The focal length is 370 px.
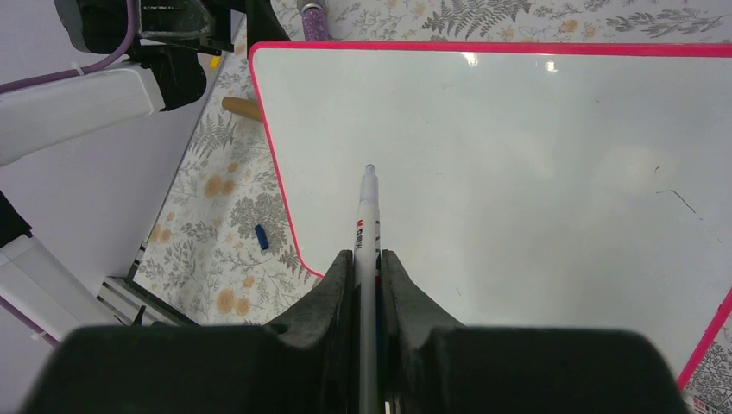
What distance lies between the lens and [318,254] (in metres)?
0.490

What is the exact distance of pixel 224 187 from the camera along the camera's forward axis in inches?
26.76

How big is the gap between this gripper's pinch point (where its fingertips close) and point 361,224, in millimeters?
13

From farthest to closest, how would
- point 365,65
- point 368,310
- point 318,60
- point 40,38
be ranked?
point 40,38 > point 318,60 > point 365,65 > point 368,310

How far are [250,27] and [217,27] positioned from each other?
3.7 centimetres

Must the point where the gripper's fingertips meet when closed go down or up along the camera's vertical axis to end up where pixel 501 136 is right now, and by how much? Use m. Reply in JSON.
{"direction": "up", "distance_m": 0.072}

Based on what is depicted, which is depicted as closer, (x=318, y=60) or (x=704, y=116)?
(x=704, y=116)

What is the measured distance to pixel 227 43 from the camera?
0.416 meters

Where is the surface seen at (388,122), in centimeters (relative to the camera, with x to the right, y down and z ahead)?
(1.6, -7.4, 31.3)

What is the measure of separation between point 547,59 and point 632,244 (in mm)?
137

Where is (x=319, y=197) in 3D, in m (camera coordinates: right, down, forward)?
(-0.056, -0.015, 0.424)

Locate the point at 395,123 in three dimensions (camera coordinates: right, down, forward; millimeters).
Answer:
(22, -73, 310)

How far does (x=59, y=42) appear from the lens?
0.622 meters

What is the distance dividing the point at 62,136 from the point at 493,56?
414 millimetres

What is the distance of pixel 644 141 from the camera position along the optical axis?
0.719 ft

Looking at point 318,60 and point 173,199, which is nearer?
point 318,60

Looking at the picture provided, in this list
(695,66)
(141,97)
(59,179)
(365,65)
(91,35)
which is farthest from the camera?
(59,179)

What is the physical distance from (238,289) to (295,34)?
479 mm

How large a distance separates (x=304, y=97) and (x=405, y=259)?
19.0 cm

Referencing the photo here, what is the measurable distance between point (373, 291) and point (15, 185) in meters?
0.787

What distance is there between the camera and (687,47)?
0.186 m

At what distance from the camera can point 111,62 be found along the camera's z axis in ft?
1.303

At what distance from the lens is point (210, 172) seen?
2.332 ft

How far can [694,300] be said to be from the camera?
0.802 feet

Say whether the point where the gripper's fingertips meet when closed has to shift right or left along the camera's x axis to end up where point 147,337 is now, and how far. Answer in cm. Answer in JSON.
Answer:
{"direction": "left", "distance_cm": 1.8}

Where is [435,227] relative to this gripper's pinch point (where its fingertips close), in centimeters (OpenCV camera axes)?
(6.1, -0.4, 19.5)

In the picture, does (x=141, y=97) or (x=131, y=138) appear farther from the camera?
(x=131, y=138)
